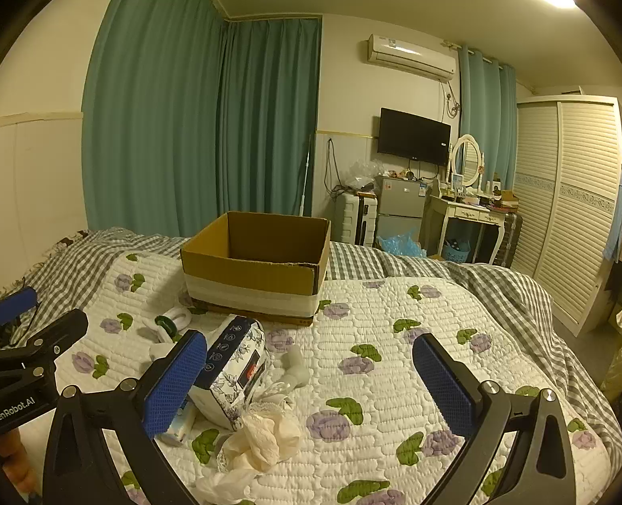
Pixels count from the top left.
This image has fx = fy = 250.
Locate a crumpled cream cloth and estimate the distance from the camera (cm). (264, 437), 16.7 centimetres
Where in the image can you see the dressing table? (467, 217)
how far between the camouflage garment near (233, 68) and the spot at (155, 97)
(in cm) no camouflage garment visible
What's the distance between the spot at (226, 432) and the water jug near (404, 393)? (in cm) not in view
